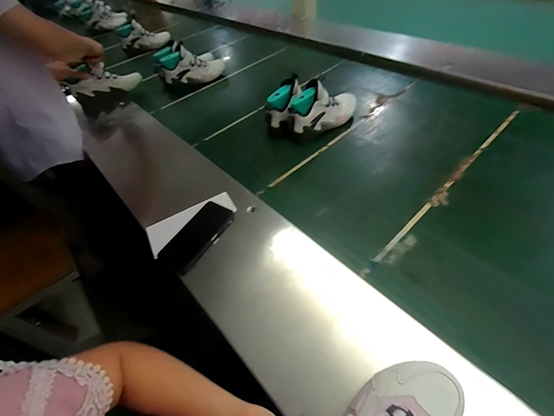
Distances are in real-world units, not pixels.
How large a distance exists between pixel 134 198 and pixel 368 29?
2.117 m

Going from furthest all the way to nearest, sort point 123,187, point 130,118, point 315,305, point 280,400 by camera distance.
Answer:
point 123,187, point 130,118, point 315,305, point 280,400

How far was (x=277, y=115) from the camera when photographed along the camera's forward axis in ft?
2.543

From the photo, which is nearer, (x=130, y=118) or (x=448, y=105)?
(x=448, y=105)

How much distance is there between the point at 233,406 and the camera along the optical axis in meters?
0.357

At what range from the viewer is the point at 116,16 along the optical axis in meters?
1.828

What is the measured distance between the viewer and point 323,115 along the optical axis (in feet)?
2.576

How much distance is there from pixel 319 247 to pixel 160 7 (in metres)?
2.632

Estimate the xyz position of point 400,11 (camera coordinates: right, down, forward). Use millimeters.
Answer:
(932, -1478, 2102)

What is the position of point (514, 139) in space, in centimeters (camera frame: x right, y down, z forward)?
(58.3, -16.8, 68.6)

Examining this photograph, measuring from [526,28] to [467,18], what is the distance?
1.276ft

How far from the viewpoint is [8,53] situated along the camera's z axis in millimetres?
693

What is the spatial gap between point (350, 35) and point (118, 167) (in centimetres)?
192.6

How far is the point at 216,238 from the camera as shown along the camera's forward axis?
0.588m

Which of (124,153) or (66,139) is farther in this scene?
(124,153)

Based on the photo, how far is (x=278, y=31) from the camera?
4.390 feet

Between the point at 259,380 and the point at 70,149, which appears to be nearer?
the point at 259,380

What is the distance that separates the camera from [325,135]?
0.808 m

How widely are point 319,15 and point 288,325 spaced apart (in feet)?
7.198

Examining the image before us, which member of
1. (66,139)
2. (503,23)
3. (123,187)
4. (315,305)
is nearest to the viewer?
(315,305)

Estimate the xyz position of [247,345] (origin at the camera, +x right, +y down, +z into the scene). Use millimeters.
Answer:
(-46, 212, 432)

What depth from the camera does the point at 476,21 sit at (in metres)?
2.075

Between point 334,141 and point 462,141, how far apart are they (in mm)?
323
